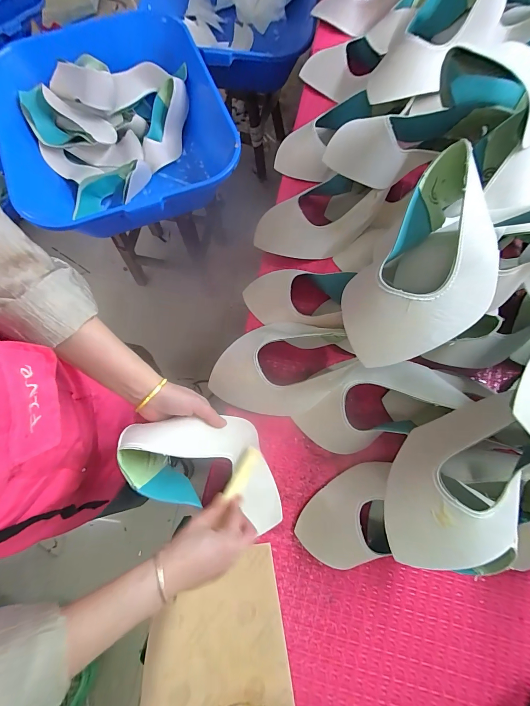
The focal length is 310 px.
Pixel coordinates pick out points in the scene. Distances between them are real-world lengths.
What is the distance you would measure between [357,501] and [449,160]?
1.391 feet

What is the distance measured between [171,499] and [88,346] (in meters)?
0.210

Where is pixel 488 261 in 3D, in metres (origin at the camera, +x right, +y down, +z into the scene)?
(0.242, -0.100, 0.340)

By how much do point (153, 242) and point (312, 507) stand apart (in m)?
1.399

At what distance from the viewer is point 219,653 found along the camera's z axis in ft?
1.339

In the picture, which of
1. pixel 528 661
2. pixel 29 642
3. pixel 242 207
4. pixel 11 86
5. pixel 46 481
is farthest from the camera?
pixel 242 207

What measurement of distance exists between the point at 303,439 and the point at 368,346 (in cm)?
19.2

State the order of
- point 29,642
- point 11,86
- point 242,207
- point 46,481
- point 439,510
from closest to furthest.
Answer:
point 29,642, point 439,510, point 46,481, point 11,86, point 242,207

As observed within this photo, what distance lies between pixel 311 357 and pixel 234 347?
13.1cm

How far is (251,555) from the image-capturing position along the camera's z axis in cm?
43.7

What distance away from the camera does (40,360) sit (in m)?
0.290

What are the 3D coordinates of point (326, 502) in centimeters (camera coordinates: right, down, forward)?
(8.6, 21.1, 44.1)

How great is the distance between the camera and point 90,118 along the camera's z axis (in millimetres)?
859

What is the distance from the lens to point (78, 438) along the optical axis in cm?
41.7

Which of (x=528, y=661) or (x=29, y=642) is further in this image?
(x=528, y=661)

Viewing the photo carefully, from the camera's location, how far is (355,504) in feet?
1.366

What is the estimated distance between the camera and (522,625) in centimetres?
42.8

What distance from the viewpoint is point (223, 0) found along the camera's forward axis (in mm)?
1192

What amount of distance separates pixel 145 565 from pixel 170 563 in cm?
2.5

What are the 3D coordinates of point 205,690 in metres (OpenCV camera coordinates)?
(-0.076, 0.434, 0.402)

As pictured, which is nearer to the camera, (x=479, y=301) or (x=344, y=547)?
(x=479, y=301)

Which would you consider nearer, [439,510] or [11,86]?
[439,510]

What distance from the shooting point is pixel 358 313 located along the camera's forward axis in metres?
0.379
